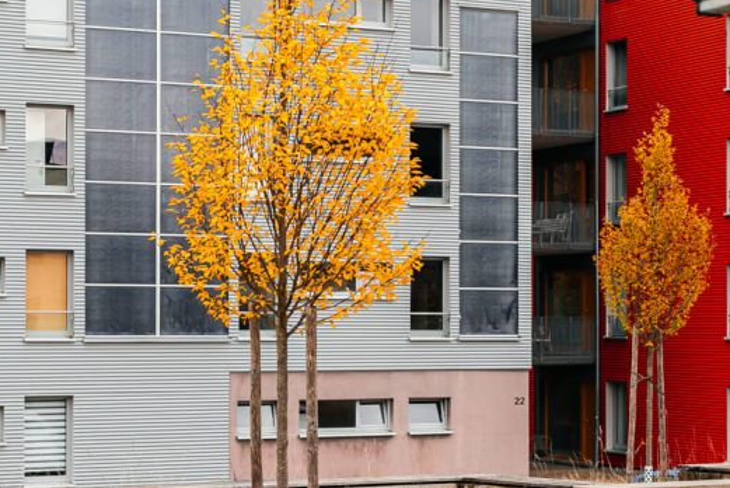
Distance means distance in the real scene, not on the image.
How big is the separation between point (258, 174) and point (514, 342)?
28.1 meters

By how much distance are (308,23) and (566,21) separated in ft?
110

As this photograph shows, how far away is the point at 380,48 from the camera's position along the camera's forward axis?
131ft

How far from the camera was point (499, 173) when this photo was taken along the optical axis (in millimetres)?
41440

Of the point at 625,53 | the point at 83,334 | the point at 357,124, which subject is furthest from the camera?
the point at 625,53

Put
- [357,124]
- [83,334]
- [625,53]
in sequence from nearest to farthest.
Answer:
[357,124]
[83,334]
[625,53]

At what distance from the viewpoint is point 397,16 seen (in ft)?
133

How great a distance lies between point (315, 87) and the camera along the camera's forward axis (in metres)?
13.7

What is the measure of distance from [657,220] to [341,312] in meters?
25.2

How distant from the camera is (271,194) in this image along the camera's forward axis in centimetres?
1353

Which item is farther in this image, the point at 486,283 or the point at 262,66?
the point at 486,283

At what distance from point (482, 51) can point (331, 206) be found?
2832 cm

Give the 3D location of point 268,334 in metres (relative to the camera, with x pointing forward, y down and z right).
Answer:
(41.63, 2.04, -2.18)

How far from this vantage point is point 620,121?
4634cm

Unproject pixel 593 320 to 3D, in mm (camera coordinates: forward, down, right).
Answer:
(46196, 1915, 5734)

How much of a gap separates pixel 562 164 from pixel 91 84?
51.9 ft

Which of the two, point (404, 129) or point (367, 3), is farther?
point (367, 3)

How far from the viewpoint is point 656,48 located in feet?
149

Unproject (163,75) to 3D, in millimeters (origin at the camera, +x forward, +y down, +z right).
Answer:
(37849, -3433, -4104)

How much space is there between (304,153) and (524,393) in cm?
2808

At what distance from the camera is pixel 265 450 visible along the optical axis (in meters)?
37.1

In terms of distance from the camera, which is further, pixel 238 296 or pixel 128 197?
pixel 128 197

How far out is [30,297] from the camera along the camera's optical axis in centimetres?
3671
